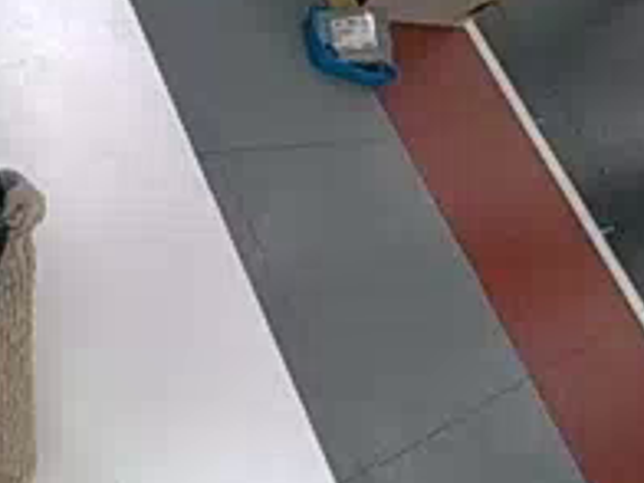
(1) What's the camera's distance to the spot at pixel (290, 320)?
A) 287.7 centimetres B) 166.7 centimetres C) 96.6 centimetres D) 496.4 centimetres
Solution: B
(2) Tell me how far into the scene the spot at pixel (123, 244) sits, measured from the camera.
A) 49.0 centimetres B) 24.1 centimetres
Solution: A
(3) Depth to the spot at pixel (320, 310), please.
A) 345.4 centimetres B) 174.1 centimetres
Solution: B
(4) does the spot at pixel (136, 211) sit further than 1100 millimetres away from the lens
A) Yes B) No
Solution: B
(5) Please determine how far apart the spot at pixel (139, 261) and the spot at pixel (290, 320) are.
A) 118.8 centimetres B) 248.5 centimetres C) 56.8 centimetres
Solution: A
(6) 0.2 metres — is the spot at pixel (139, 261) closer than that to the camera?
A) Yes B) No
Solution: B
